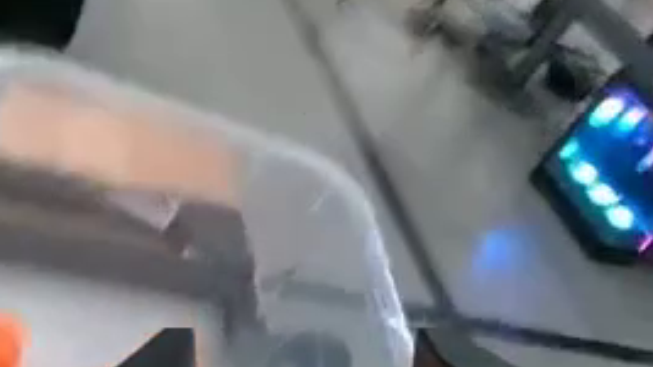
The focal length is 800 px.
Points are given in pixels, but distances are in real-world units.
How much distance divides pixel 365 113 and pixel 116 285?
2386mm

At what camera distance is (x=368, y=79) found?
3.04m

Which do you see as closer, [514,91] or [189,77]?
[189,77]

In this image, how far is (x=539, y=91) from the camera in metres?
3.69

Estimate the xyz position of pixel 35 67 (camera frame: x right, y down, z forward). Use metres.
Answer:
(-0.121, -0.048, 0.321)

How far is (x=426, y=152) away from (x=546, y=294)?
647 millimetres

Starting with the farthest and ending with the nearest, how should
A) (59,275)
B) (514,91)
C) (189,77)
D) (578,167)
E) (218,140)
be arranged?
(514,91), (578,167), (189,77), (59,275), (218,140)

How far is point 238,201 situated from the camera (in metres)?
0.40

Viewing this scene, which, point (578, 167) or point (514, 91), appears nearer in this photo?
point (578, 167)

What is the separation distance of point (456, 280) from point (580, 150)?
94.4 centimetres

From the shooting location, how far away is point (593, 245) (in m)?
2.78

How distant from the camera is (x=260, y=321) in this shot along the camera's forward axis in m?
0.46

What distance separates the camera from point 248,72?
104.42 inches

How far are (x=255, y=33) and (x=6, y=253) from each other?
256.7cm

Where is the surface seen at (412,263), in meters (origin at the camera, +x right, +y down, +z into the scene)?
(0.226, 0.220, 2.214)

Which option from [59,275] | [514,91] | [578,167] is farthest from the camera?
[514,91]

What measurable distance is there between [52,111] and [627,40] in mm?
2912

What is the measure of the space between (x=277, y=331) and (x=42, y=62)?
0.648 ft

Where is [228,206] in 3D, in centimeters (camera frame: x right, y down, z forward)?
(-5.2, 1.2, 41.4)

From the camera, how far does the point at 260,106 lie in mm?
2508

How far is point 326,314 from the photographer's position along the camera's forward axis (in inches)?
15.18

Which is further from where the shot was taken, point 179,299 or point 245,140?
point 179,299

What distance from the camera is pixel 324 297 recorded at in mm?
388
